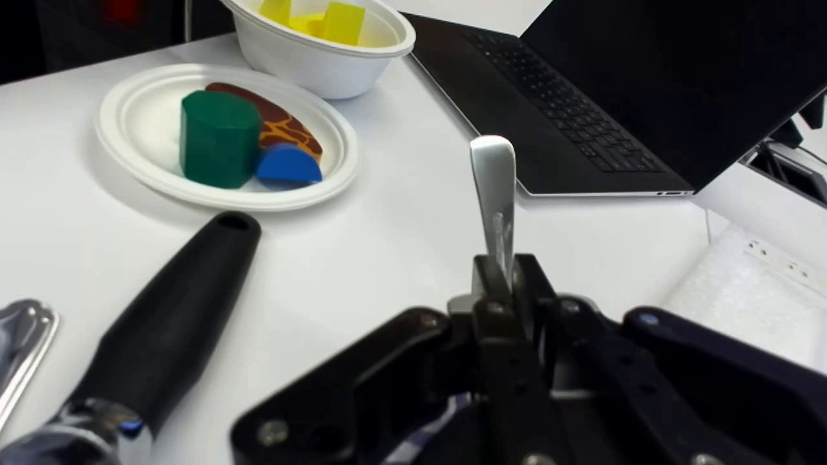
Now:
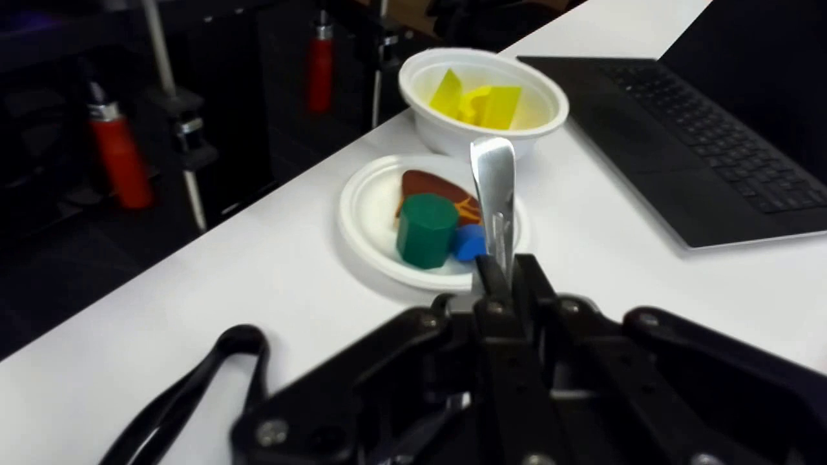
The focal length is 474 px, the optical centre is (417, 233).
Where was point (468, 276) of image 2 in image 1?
[267, 197]
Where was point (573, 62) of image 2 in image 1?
[433, 21]
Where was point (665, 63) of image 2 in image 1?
[524, 41]
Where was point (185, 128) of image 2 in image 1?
out of view
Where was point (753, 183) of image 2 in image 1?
[595, 146]
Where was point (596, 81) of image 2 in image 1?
[455, 42]
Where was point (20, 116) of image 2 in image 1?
out of view
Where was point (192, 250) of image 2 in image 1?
out of view
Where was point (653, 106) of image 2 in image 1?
[509, 71]
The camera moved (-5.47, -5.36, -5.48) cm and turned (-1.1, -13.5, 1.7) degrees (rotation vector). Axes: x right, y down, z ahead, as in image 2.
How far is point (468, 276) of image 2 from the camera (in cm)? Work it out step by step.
Match in image 1: (267, 197)
Lens distortion: small
Without the rotation = (267, 197) rotated by (1.1, 13.5, -1.7) degrees = (382, 192)
Shift in x = 382 - 468 = -86 px
Pixels from centre = 382 - 417 = -35 px
Depth = (focal length * move right - pixels from centre * move ahead) / shift = (474 * (-5.47) - (-35) * (-5.48)) / (-86) = (-2592.78 - 191.8) / (-86) = -2784.58 / (-86) = 32.4 cm
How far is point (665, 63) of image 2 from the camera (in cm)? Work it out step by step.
Match in image 1: (524, 41)
Lens distortion: small
Without the rotation = (524, 41) rotated by (1.1, 13.5, -1.7) degrees = (645, 8)
Shift in y = 8 - 63 = -55 px
Pixels from centre = 8 - 233 = -225 px
Depth = (focal length * move down - pixels from centre * move ahead) / shift = (474 * (-5.36) - (-225) * (-5.48)) / (-55) = (-2540.64 - 1233) / (-55) = -3773.64 / (-55) = 68.6 cm
